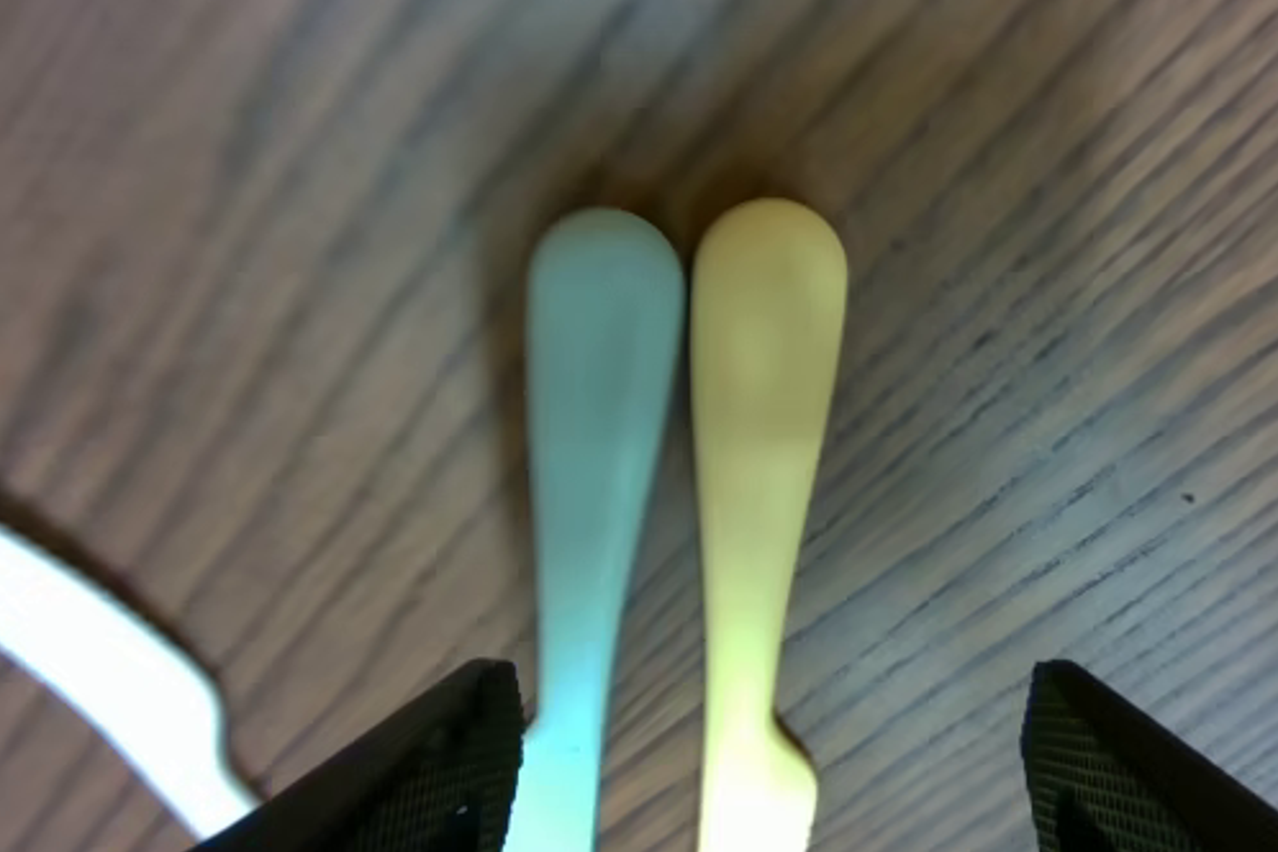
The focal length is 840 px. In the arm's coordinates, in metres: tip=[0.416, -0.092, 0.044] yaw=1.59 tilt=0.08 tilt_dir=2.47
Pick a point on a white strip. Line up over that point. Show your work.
White strip: at (50, 619)
Going straight down, the gripper lands at: (745, 523)
Error right in the picture ~ -0.121 m
Error up in the picture ~ -0.022 m
Picture right, in the arm's axes = (cos(yaw), sin(yaw)) = (cos(1.59), sin(1.59)) = (-0.019, 1.000)
Picture up, in the arm's axes = (-sin(yaw), cos(yaw)) = (-1.000, -0.019)
Move = error right * picture right + error up * picture up = -0.121 * (-0.019, 1.000) + (-0.022) * (-1.000, -0.019) = (0.024, -0.121) m
Target = tip + move = (0.416, -0.092) + (0.024, -0.121) = (0.440, -0.213) m
Distance to move = sqrt(0.024**2 + (-0.121)**2) = 0.123 m
Lined up already (within 0.02 m)? 0.123 >= 0.02, so no
